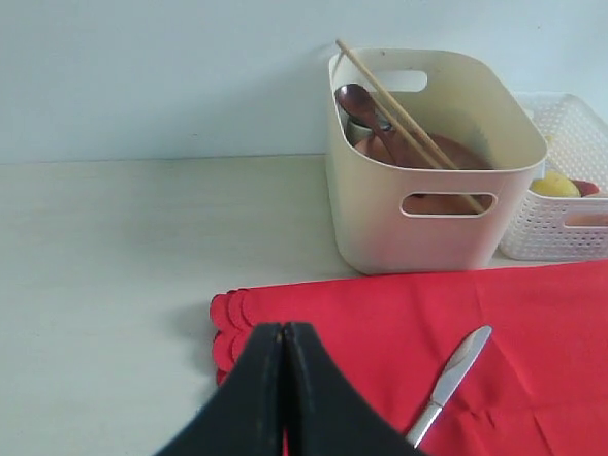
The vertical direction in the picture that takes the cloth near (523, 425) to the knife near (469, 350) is up.
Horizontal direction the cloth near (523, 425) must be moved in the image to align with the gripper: left.
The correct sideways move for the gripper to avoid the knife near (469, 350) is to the left.
